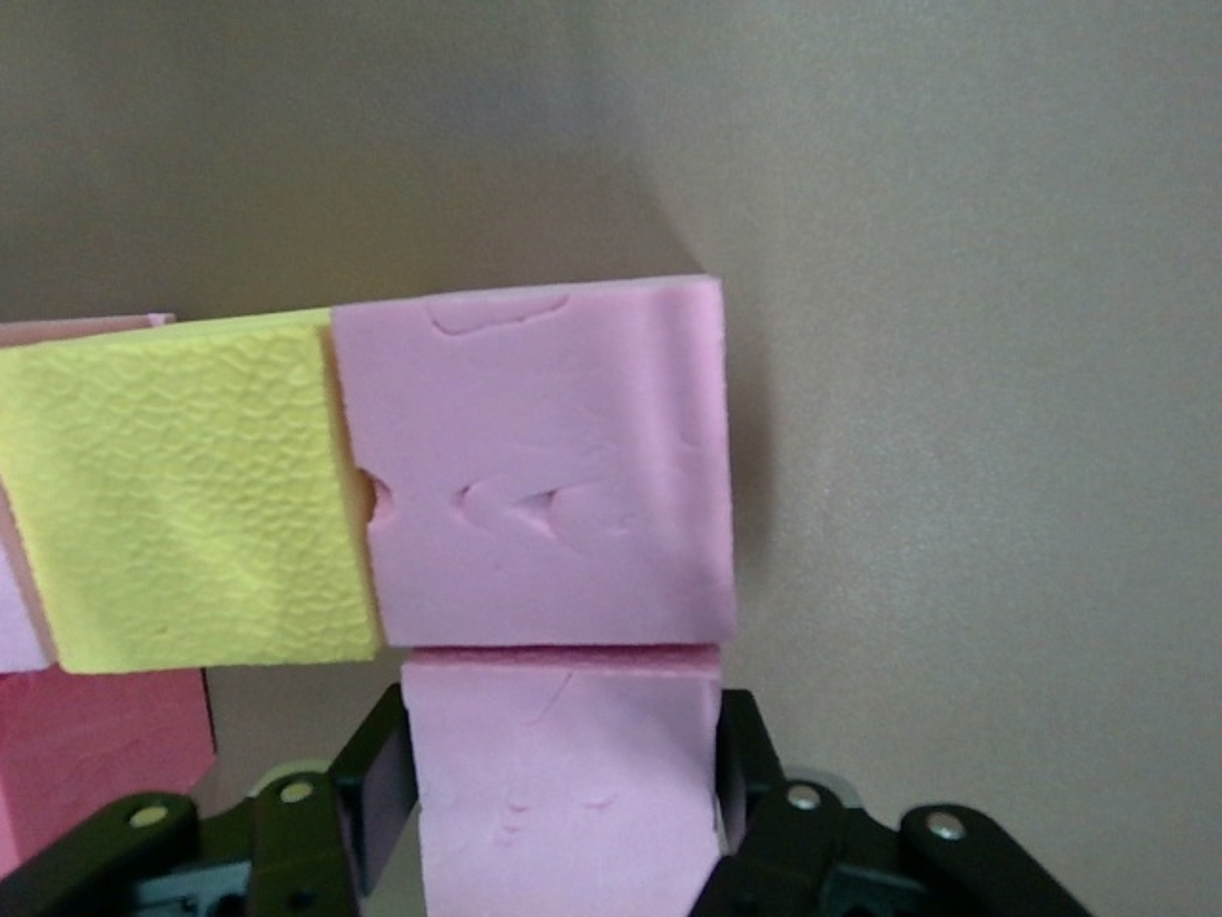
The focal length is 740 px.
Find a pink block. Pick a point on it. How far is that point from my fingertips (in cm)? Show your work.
Where the fingertips would meet: pixel (570, 746), depth ≈ 16.4 cm
Pink block: pixel (556, 799), depth ≈ 13.7 cm
Forward = object depth − fingertip depth = 13.7 − 16.4 = -2.7 cm
Right of the fingertips ≈ -0.1 cm
Down from the fingertips ≈ -0.1 cm
Straight-line distance = √(forward² + right² + down²) = √((-2.7)² + (-0.1)² + (-0.1)²) = 2.7 cm
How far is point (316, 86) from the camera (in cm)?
16.2
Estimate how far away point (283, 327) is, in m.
0.12
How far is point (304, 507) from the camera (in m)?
0.12
